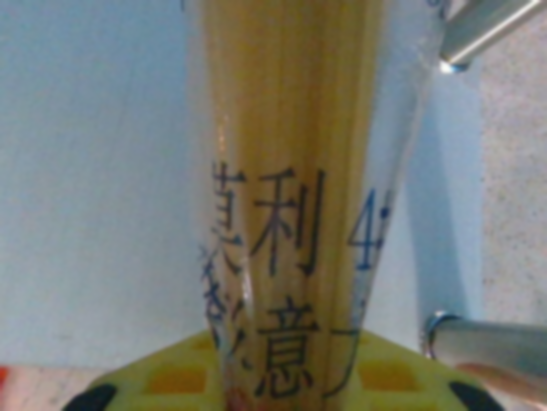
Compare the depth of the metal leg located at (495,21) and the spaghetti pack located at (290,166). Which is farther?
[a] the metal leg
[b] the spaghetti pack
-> a
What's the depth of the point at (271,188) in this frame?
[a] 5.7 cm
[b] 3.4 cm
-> a
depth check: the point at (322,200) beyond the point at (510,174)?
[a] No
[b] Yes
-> a
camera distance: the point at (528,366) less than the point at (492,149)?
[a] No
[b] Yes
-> b
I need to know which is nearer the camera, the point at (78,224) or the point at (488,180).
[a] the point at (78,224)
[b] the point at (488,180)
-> a
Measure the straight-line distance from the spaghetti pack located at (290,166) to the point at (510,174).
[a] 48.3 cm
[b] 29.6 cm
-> b
